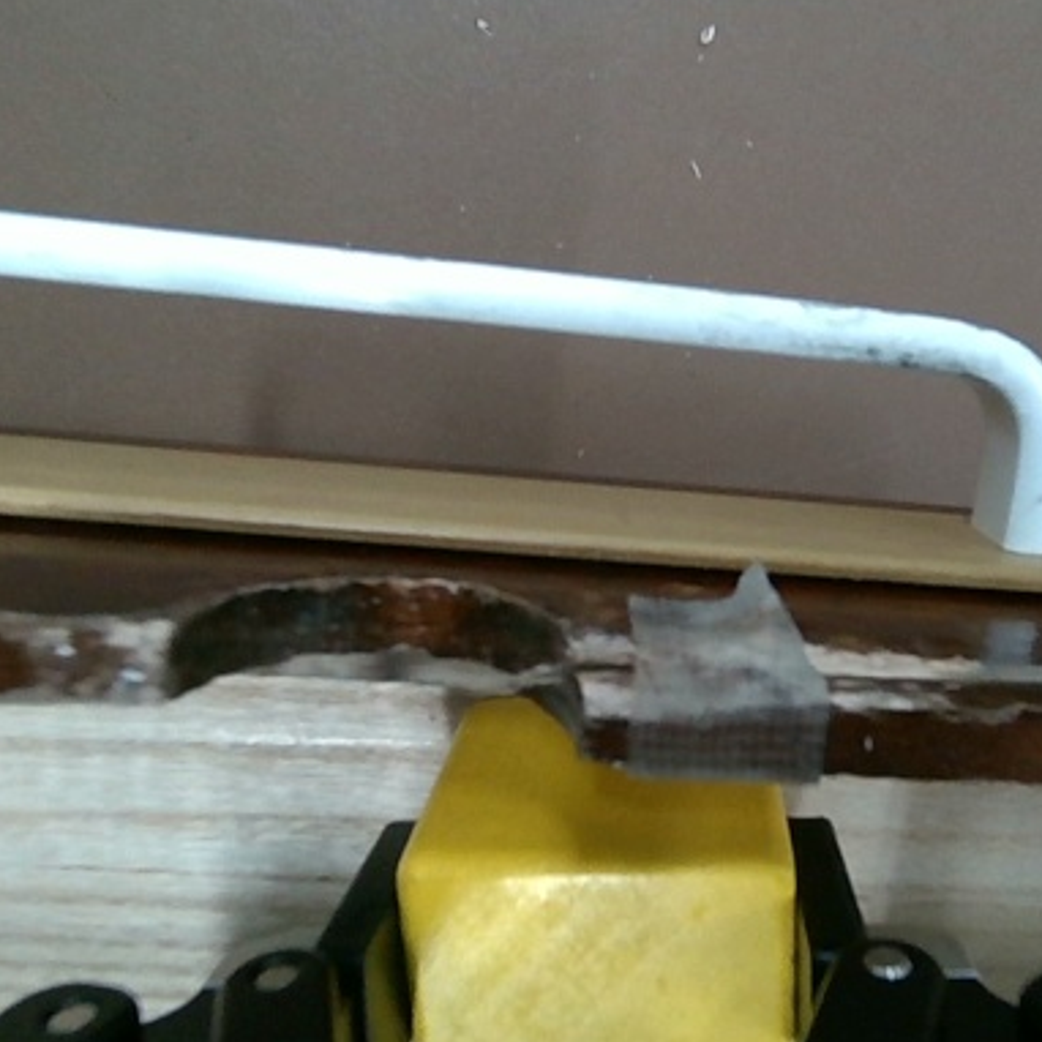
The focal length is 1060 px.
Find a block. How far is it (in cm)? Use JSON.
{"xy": [593, 945], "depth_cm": 12.3}
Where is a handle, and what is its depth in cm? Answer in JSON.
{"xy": [451, 295], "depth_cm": 12.4}
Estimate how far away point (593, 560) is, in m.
0.12
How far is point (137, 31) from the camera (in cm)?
24.2
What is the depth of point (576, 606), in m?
0.11
